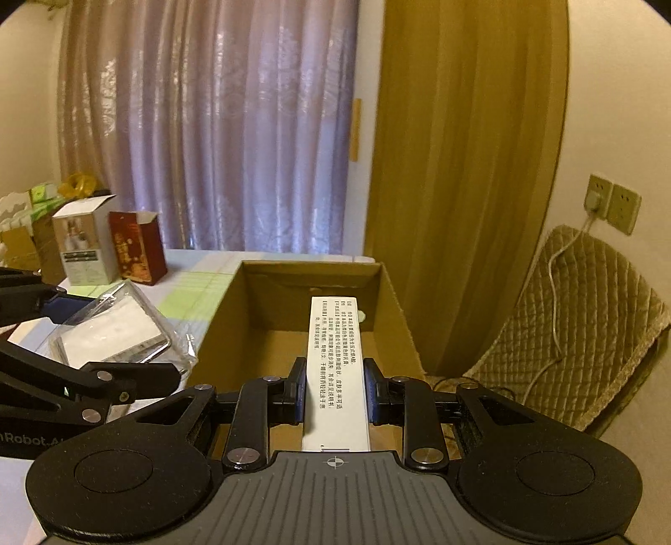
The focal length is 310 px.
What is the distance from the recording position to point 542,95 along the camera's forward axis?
0.55m

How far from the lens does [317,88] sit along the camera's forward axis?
4.079 ft

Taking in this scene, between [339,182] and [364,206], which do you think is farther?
[339,182]

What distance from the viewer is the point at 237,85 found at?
1233 mm

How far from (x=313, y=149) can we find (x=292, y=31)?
629 mm

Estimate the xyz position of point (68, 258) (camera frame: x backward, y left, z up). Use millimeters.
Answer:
(-537, 625, 77)

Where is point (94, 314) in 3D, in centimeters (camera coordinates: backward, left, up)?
(-14.9, 14.6, -1.4)

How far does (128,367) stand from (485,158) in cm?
78.5

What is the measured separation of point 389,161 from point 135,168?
142.9cm

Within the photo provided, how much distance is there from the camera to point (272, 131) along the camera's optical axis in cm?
135.5

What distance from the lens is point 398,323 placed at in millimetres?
359

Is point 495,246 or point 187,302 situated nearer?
point 187,302

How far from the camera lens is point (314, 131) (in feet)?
4.42

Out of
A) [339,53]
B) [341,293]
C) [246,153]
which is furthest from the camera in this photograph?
[246,153]

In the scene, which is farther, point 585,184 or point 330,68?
point 330,68

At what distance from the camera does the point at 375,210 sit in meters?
0.72

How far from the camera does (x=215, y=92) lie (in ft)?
4.00

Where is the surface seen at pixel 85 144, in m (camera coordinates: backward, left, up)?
(-1.285, 1.497, 0.879)

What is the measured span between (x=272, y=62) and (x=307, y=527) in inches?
63.78

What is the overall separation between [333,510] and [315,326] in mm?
106

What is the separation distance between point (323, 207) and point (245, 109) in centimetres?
64.8

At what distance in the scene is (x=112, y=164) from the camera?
1.33 m

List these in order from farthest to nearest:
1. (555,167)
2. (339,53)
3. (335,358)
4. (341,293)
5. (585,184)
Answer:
(339,53)
(555,167)
(585,184)
(341,293)
(335,358)
